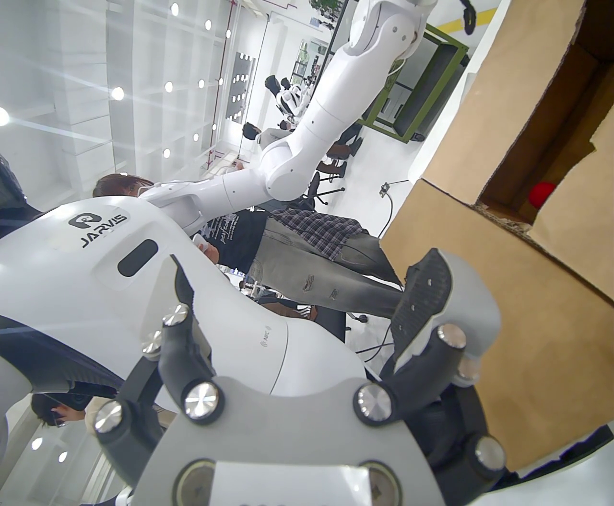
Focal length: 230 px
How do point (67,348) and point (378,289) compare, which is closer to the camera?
From the camera's viewpoint, the closer of point (67,348) and point (378,289) is point (67,348).
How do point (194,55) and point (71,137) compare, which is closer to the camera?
From the camera's viewpoint, the closer of point (194,55) and point (71,137) is point (71,137).
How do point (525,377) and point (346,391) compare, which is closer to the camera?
From the camera's viewpoint, the closer of point (525,377) and point (346,391) is point (346,391).
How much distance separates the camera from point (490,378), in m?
The camera sees point (490,378) at a depth of 0.158 m.
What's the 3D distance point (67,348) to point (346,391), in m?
distance from point (67,348) to point (346,391) is roughly 0.320 m
